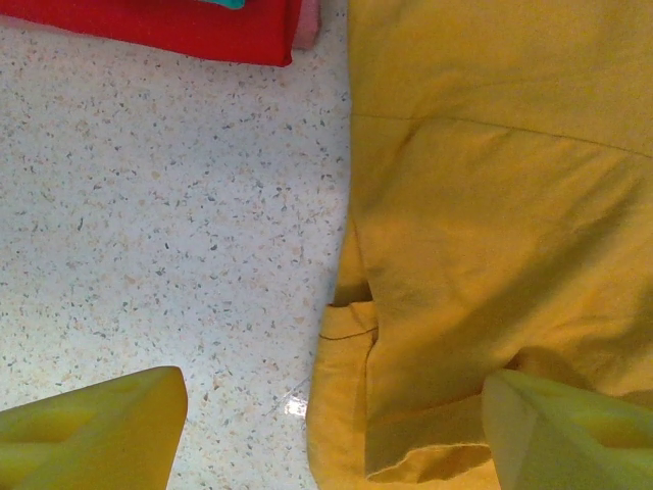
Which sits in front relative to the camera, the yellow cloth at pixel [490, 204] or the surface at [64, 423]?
the surface at [64, 423]

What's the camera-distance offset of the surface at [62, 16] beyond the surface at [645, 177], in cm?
2.4 cm

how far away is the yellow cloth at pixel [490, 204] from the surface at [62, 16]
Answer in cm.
21.3 cm

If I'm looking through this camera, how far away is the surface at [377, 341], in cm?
18.1 cm

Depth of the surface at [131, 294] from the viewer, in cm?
22.5 cm

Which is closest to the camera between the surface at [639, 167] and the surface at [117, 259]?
the surface at [639, 167]

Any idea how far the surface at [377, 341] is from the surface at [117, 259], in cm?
15.3 cm

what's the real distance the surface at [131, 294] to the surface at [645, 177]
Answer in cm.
25.4 cm

